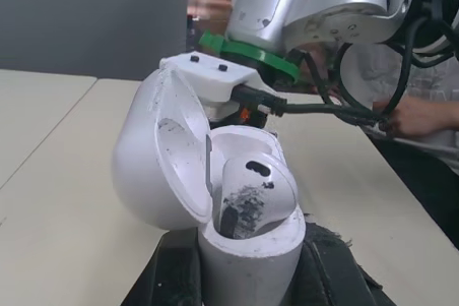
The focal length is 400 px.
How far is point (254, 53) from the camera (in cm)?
26.9
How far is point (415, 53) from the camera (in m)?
0.311
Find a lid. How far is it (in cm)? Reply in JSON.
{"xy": [161, 153], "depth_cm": 7.4}
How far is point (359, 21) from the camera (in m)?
0.264
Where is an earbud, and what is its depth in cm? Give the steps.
Location: (258, 184)
Endpoints: (258, 153), (258, 232)
Apparent size = 232 - 153 = 79 px
True size ≈ 1.5 cm
Depth = focal length * true size / apparent size = 400 * 1.5 / 79 = 7.6 cm
